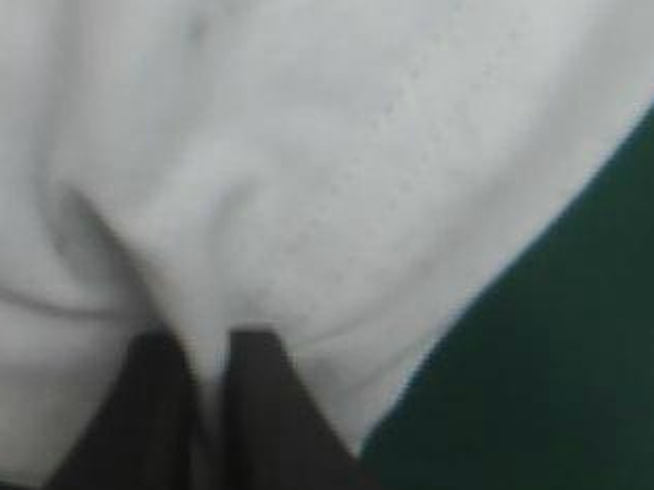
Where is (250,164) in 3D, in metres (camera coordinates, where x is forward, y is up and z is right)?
(0.114, 0.009, -0.008)

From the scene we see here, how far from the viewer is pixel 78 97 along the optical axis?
0.107 meters

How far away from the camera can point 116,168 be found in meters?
0.108

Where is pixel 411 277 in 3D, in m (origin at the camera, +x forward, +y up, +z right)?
(0.119, -0.004, 0.009)

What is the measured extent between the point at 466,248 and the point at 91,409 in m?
0.047

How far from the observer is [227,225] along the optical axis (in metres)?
0.114

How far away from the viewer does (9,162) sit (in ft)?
0.352

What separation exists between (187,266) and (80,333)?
0.016 meters

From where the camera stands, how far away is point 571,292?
12.5cm

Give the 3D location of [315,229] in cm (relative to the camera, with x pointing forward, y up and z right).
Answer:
(11.6, 0.2, -0.1)

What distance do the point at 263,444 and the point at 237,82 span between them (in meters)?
0.040

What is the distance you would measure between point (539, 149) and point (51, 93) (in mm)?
54

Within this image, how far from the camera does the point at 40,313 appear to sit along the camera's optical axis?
0.115 metres

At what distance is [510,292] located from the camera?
124 mm

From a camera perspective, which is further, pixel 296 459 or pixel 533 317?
pixel 533 317

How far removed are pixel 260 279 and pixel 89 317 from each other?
0.065 ft

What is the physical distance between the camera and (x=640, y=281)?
124 mm

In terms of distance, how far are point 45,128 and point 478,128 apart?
0.048 m

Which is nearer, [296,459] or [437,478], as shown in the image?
[296,459]

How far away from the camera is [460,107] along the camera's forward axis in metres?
0.116
